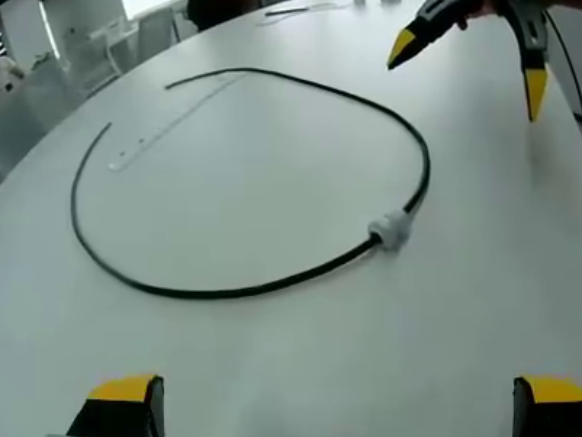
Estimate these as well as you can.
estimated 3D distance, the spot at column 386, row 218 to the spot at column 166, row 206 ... 22.0 cm
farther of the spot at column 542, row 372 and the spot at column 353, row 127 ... the spot at column 353, row 127
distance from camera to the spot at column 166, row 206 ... 30.5 cm
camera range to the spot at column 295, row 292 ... 21.0 cm
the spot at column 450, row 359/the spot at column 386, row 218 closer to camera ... the spot at column 450, row 359
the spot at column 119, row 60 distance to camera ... 255.8 cm
